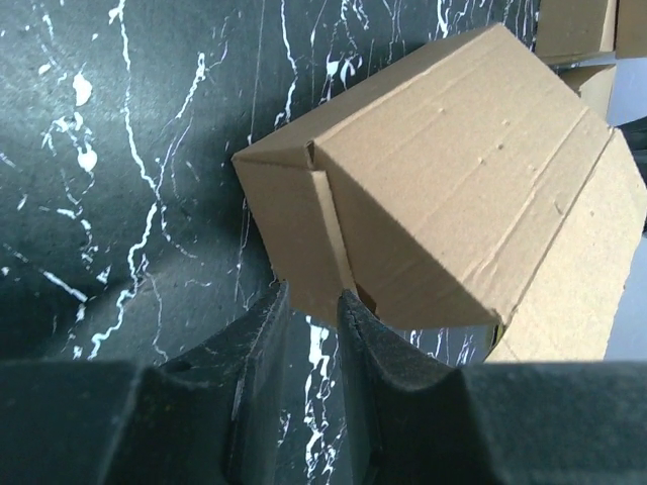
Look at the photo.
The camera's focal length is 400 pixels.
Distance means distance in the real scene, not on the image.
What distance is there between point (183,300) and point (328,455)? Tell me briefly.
The distance of point (183,300) from point (328,455) is about 0.19 metres.
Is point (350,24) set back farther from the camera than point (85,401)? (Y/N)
Y.
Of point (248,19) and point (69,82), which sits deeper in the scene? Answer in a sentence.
Comparing point (69,82) and point (248,19), the more distant object is point (248,19).
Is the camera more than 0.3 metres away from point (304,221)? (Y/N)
N.
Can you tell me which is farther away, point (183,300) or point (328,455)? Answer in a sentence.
From the camera's viewpoint, the farther of point (183,300) and point (328,455) is point (328,455).
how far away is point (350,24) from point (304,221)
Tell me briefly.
The 3D distance between point (304,221) and point (350,24) comes to 0.12 metres.
